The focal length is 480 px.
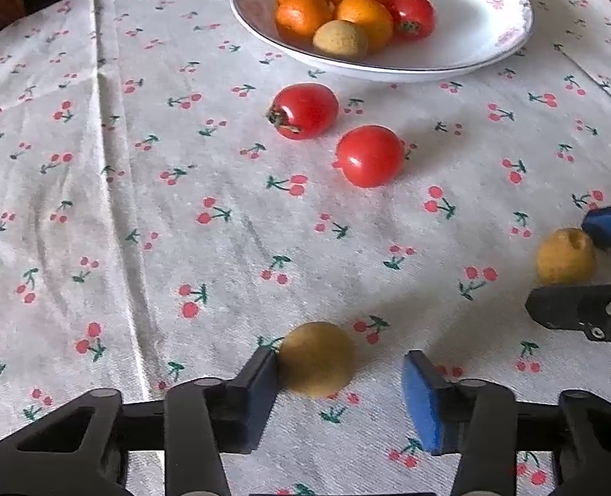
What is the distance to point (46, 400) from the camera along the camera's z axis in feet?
0.512

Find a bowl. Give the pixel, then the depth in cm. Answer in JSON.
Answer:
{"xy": [473, 9], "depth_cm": 26.8}

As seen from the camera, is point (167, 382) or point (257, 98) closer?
point (167, 382)

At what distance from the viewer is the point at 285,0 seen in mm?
231

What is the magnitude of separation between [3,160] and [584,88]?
0.338 m

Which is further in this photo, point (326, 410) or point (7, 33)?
point (7, 33)

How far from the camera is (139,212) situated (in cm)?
20.3

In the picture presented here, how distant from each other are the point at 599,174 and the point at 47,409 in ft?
0.877

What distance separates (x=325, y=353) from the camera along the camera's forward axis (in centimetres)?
14.6

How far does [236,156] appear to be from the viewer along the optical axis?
0.219 meters

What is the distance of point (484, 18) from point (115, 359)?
275 millimetres

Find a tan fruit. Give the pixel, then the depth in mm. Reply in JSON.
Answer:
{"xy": [316, 359], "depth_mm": 146}

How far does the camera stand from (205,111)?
0.237 m

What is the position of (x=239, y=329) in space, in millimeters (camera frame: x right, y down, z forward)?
(-24, 29, 172)

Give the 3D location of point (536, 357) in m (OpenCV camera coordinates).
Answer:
(0.085, 0.041, 0.160)

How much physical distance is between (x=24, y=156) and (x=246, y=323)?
6.45 inches

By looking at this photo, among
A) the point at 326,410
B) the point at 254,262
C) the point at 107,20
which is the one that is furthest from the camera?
the point at 107,20

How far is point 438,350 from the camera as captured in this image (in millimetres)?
164

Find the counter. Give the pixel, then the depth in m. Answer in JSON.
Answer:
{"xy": [23, 216], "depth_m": 0.203}

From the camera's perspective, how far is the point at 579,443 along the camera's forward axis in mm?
68
